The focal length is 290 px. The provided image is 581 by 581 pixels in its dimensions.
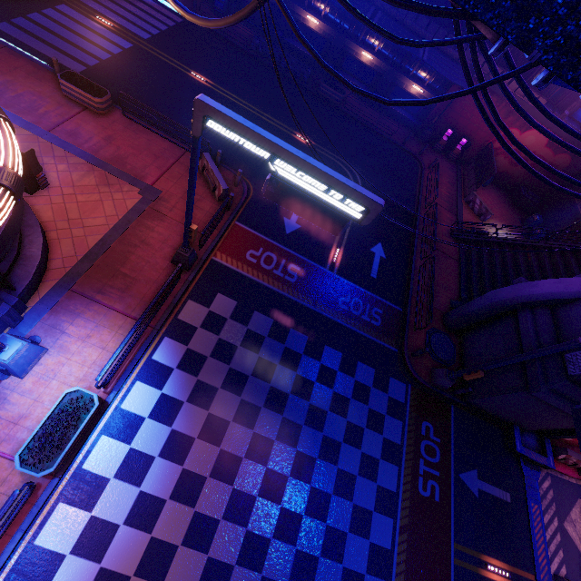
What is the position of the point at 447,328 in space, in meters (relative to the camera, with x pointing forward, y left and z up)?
(16.69, -9.00, -2.16)

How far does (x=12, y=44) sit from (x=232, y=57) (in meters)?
13.3

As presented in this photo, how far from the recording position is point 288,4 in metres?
23.0

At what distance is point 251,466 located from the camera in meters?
10.3

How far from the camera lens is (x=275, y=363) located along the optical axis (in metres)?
12.4

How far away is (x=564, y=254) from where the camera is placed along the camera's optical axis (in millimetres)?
19344

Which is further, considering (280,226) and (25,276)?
(280,226)

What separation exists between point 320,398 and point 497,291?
1027 cm

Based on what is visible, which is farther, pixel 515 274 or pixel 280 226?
pixel 515 274

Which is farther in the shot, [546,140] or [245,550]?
[546,140]

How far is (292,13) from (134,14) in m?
11.9

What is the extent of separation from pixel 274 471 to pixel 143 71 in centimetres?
2297

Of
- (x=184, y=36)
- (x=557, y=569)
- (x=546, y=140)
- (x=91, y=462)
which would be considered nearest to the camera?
(x=91, y=462)

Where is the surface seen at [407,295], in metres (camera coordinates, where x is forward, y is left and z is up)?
(17.16, -6.89, -0.29)

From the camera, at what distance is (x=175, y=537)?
8781 millimetres

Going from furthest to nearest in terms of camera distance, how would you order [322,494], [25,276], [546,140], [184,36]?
1. [546,140]
2. [184,36]
3. [322,494]
4. [25,276]

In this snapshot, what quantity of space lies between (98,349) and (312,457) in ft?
28.9

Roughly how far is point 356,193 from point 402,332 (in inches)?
412

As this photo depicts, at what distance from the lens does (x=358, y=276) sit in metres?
16.4

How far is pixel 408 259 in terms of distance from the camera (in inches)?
736

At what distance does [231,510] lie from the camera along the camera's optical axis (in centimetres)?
956

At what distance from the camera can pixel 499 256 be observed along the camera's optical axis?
20094 mm

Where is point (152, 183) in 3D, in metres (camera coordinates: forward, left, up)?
(14.08, 6.71, 5.17)
